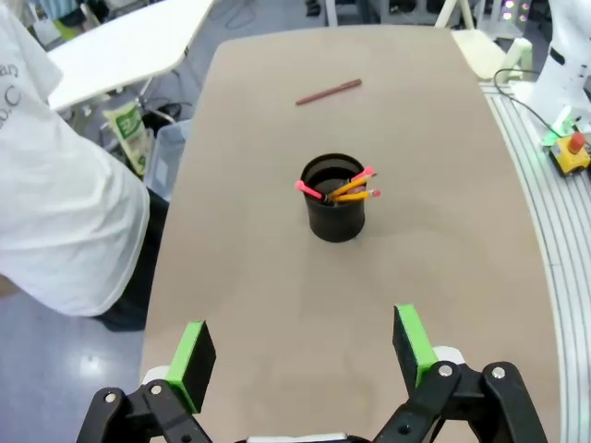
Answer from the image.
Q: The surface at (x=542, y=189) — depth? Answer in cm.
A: 59.9 cm
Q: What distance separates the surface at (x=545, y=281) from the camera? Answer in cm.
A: 39.5 cm
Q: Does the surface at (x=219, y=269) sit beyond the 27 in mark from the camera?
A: no
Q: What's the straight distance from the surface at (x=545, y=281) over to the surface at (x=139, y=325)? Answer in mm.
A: 836 mm
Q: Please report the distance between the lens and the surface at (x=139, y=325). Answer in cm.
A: 73.3 cm
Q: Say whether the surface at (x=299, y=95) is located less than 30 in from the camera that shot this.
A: yes
